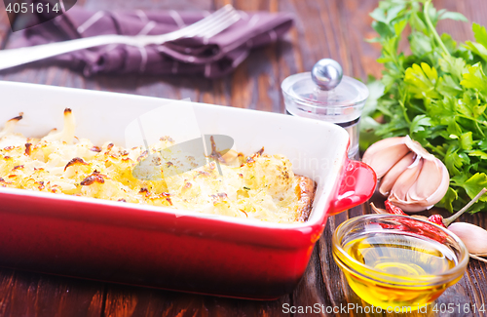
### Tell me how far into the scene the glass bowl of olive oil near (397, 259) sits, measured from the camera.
41.9 centimeters

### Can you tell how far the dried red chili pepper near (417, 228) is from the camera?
43.2 centimeters

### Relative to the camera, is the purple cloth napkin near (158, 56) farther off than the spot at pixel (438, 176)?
yep

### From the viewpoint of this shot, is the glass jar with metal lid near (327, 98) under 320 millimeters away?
nope

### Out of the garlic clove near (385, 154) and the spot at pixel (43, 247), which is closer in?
the spot at pixel (43, 247)

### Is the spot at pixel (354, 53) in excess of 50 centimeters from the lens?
yep

